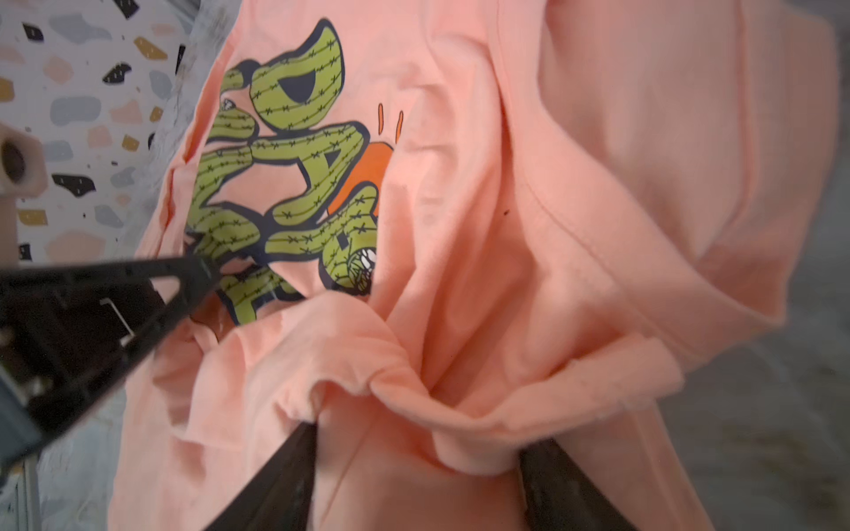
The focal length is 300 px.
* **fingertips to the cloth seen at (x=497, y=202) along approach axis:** 43 millimetres.
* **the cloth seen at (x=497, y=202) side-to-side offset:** Right by 29 millimetres.
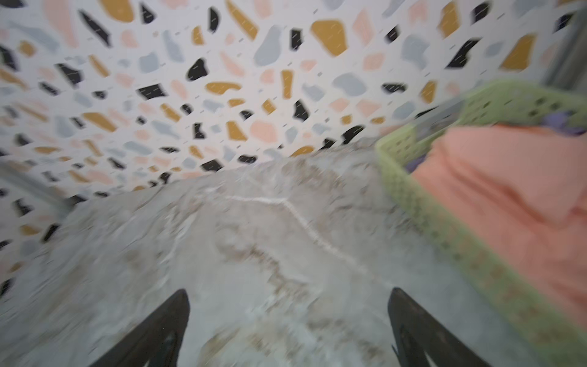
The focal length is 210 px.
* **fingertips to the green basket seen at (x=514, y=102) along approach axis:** 233 millimetres.
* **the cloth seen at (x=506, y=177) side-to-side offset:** Right by 214 millimetres.
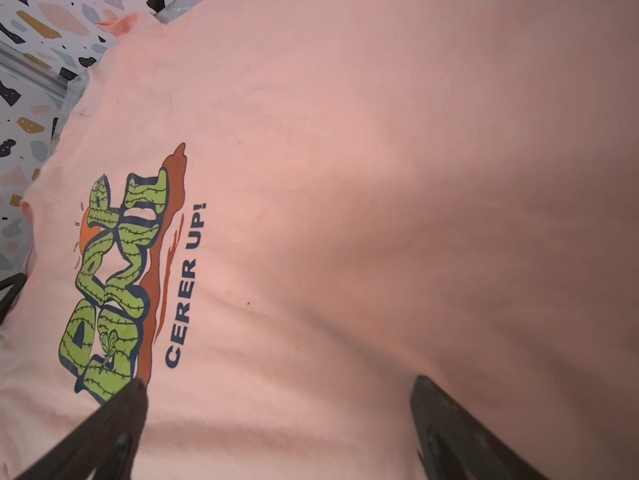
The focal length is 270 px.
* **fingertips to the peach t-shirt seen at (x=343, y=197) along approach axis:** 63 millimetres.
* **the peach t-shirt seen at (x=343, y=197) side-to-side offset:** Right by 32 millimetres.
